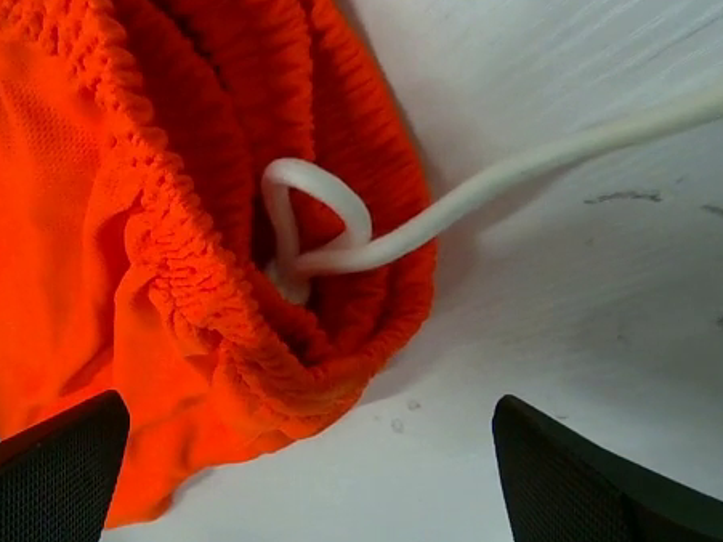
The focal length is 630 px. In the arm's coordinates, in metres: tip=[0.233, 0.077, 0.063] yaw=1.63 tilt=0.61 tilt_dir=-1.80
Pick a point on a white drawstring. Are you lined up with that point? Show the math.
White drawstring: pixel (512, 177)
Going straight down, the gripper lands at: (320, 389)
Error right in the picture ≈ 0.022 m
Error up in the picture ≈ 0.044 m
Picture right, in the arm's axes = (cos(yaw), sin(yaw)) = (cos(1.63), sin(1.63)) = (-0.059, 0.998)
Picture up, in the arm's axes = (-sin(yaw), cos(yaw)) = (-0.998, -0.059)
Move = error right × picture right + error up × picture up = 0.022 × (-0.059, 0.998) + 0.044 × (-0.998, -0.059) = (-0.045, 0.019) m
New position = tip + move = (0.233, 0.077) + (-0.045, 0.019) = (0.188, 0.096) m
Distance to move = √((-0.045)² + 0.019²) = 0.049 m
Lined up (within 0.02 m)? 0.049 ≥ 0.02, so no
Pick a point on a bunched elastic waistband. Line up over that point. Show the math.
Bunched elastic waistband: pixel (191, 242)
Going straight down, the gripper lands at: (320, 389)
Error right in the picture ≈ -0.031 m
Error up in the picture ≈ 0.034 m
Picture right, in the arm's axes = (cos(yaw), sin(yaw)) = (cos(1.63), sin(1.63)) = (-0.059, 0.998)
Picture up, in the arm's axes = (-sin(yaw), cos(yaw)) = (-0.998, -0.059)
Move = error right × picture right + error up × picture up = -0.031 × (-0.059, 0.998) + 0.034 × (-0.998, -0.059) = (-0.032, -0.033) m
New position = tip + move = (0.233, 0.077) + (-0.032, -0.033) = (0.201, 0.044) m
Distance to move = √((-0.032)² + (-0.033)²) = 0.046 m
Lined up before the move (within 0.02 m)? 0.046 ≥ 0.02, so no
